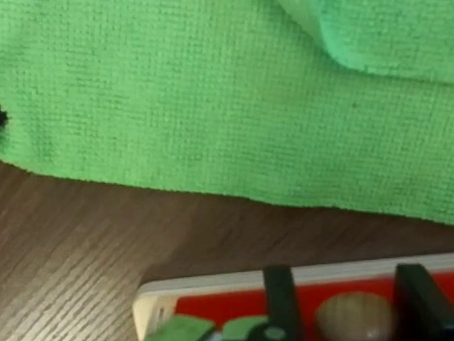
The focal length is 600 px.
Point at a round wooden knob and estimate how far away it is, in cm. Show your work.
Pixel: (356, 313)
Edges: (322, 339), (391, 339)
Size in pixels = 391 - 322 = 69 px
Physical size ≈ 1.8 cm
Depth = focal length * physical size / size in pixels = 600 * 1.8 / 69 = 15.7 cm
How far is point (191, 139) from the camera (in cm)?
19.5
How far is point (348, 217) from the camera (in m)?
0.210
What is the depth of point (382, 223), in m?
0.211
